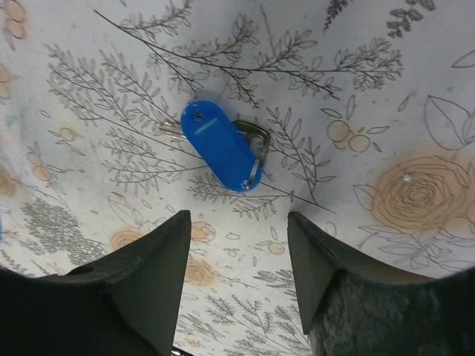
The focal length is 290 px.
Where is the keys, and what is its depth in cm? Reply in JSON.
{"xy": [220, 146], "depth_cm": 13.1}
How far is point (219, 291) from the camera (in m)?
0.200
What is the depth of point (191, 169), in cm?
15.0
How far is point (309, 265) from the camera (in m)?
0.103
